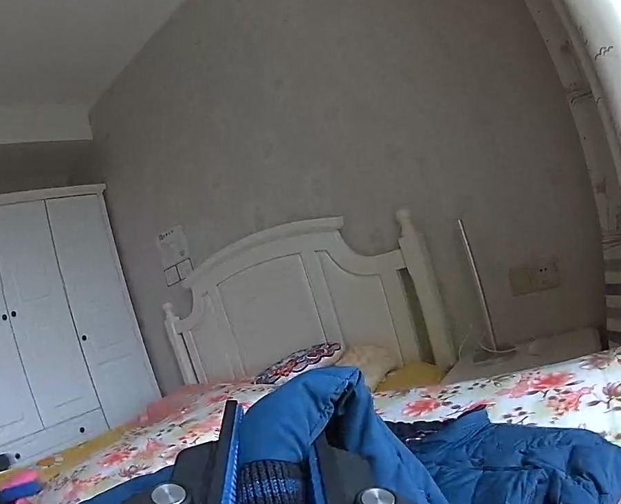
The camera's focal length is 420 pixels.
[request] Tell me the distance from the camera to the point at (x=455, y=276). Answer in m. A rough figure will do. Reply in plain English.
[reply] The point at (x=455, y=276) sits 1.4 meters from the camera.
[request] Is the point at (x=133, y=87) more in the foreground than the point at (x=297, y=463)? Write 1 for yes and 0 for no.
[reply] 0
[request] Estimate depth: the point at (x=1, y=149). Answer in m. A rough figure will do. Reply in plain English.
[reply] The estimated depth of the point at (x=1, y=149) from the camera is 2.2 meters.
